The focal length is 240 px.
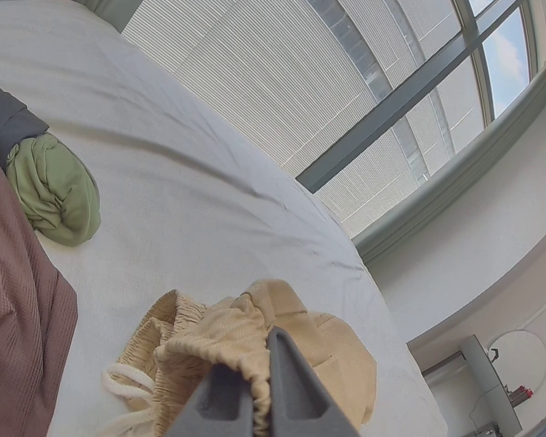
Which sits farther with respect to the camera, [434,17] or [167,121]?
[434,17]

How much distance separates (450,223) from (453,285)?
0.543 meters

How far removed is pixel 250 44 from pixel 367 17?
67.6cm

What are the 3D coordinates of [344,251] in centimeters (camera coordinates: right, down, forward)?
(36.3, 16.8, 117.6)

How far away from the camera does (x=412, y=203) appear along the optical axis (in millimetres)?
1716

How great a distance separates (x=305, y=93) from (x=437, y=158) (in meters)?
1.269

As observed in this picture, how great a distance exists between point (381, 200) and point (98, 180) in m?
1.894

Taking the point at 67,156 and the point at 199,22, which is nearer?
the point at 67,156

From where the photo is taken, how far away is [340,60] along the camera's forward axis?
113.0 cm

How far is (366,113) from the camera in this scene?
4.575 ft

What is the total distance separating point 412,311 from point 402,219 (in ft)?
2.560

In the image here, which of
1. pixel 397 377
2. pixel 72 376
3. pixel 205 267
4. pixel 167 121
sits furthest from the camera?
pixel 397 377

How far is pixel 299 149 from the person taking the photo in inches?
57.55

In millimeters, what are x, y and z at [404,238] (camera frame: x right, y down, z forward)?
(1159, 182, 1941)

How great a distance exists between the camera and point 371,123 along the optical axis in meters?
1.368

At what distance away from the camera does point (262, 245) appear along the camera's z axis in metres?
0.529

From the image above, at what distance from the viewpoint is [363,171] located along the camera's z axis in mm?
1563

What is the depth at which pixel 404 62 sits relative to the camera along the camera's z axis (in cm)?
120.5

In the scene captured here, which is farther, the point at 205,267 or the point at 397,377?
the point at 397,377

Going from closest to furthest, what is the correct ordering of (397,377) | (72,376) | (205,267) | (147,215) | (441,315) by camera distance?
1. (72,376)
2. (147,215)
3. (205,267)
4. (397,377)
5. (441,315)

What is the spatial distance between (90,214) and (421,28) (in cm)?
183.6

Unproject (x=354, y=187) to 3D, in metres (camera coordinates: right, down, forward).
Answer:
(0.578, -0.217, 1.630)

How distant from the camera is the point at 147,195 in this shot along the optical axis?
0.331 metres
